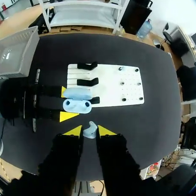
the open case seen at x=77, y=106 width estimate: 4.2 cm
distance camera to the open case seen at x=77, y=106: 15.2 cm
